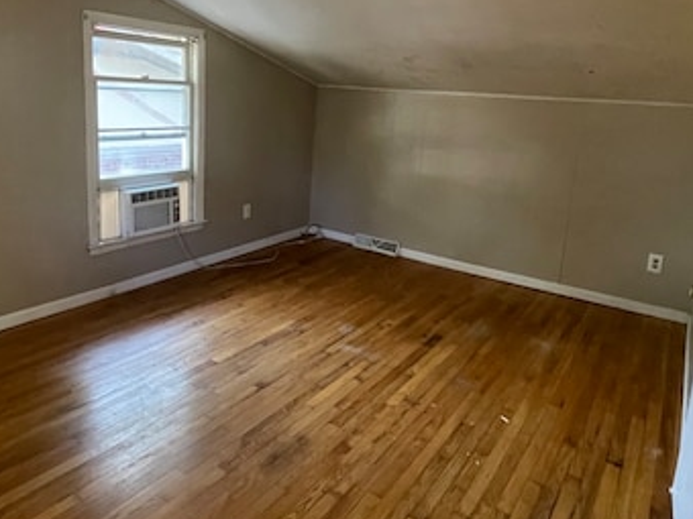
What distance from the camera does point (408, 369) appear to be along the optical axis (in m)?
3.00

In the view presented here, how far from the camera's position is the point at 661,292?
3.75 m

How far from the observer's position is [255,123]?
444cm

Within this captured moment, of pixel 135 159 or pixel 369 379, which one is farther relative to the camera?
pixel 135 159

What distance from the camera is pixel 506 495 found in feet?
7.10

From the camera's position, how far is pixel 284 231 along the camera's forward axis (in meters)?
5.09

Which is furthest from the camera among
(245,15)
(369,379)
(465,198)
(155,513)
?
(465,198)

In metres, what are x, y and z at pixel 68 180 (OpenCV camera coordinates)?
(-1.67, -0.49, 3.26)

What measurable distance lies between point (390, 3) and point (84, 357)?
8.08 feet

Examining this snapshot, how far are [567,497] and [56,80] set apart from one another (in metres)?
3.22

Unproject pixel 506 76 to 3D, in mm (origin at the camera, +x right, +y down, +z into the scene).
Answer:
(1077, -1253, 3590)

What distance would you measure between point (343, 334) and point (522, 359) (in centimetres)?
102

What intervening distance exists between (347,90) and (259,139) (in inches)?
36.5

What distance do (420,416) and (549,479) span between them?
583 mm

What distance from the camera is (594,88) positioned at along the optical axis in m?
3.48

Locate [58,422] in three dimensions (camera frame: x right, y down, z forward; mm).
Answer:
(-1208, 660, 2414)

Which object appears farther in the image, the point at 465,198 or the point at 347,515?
the point at 465,198

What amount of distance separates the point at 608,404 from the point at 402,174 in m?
2.49

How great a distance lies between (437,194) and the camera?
4.52m

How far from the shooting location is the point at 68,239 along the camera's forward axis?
3.37 meters

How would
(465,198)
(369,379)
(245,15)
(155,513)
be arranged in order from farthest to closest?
(465,198) > (245,15) > (369,379) > (155,513)

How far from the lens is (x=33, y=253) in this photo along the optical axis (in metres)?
3.22
